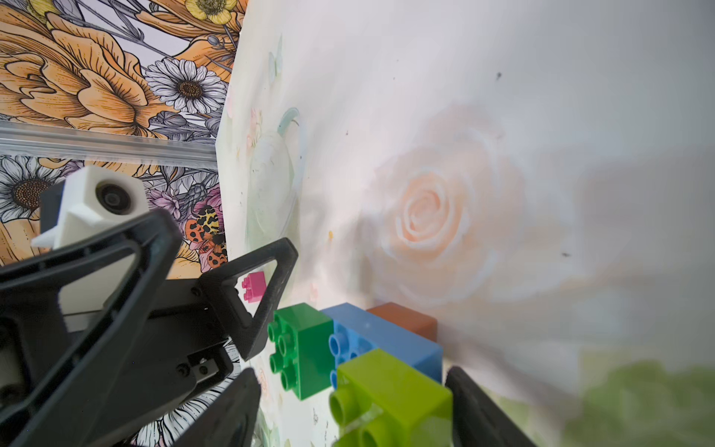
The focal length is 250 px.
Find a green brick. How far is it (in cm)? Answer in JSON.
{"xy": [391, 407], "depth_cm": 6.8}
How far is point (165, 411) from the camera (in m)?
0.120
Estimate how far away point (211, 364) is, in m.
0.162
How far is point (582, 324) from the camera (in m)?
0.078
